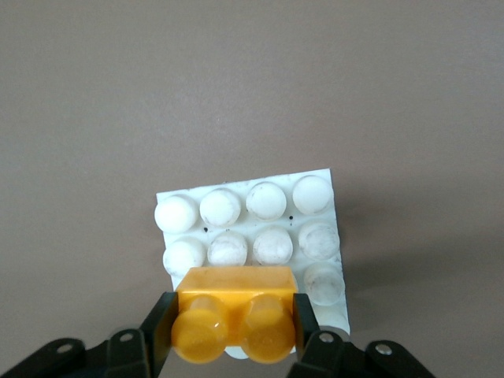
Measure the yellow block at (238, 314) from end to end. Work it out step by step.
Real span ≈ 5.1 cm
Edges: (179, 314), (291, 314)
Span in the image = 291 - 179 = 112 px
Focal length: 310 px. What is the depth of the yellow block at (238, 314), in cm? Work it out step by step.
Distance from the camera = focal length × real span / span in the image = 310 × 5.1 / 112 = 14.1 cm
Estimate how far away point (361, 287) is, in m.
0.227
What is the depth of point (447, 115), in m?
0.212
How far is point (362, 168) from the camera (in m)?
0.218
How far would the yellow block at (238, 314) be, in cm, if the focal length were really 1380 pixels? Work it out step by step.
Distance from the camera = focal length × real span / span in the image = 1380 × 5.1 / 112 = 62.8 cm
